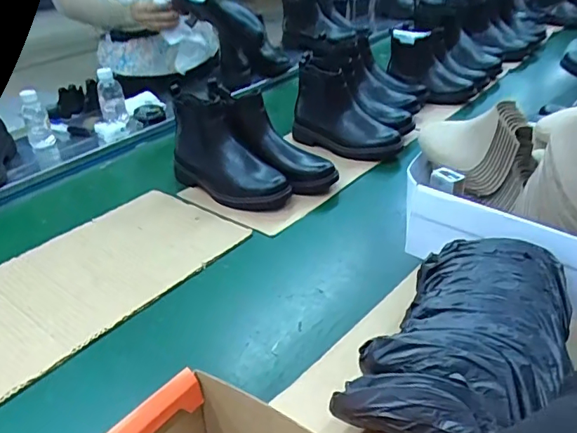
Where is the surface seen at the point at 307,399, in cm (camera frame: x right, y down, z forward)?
(2.0, 18.6, 51.1)

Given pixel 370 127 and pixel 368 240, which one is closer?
pixel 368 240

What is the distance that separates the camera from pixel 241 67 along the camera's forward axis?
1.398 m

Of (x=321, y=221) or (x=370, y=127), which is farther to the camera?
(x=370, y=127)

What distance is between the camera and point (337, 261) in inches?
29.33

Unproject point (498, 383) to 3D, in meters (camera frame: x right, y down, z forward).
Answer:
(0.178, 0.142, 0.429)

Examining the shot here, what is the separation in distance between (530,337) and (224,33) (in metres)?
1.101

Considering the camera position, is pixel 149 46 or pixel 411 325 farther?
pixel 149 46

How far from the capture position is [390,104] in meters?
1.163

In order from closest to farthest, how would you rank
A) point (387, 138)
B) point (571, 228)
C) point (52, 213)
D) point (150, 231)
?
1. point (571, 228)
2. point (150, 231)
3. point (387, 138)
4. point (52, 213)

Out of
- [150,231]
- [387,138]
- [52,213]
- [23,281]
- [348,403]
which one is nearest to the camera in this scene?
[348,403]

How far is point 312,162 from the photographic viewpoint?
903 mm

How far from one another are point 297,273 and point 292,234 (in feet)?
0.319

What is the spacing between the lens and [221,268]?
2.353 feet

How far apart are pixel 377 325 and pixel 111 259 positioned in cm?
42.4

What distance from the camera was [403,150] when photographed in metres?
1.063

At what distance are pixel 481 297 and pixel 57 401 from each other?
0.476 metres

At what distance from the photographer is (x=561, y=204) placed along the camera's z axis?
0.559 meters

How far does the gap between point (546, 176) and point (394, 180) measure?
0.381 metres

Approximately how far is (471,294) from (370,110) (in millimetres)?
649

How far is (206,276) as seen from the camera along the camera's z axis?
2.298 ft

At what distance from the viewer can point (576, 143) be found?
568 mm

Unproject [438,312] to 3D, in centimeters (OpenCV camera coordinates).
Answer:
(14.5, 9.3, 48.7)
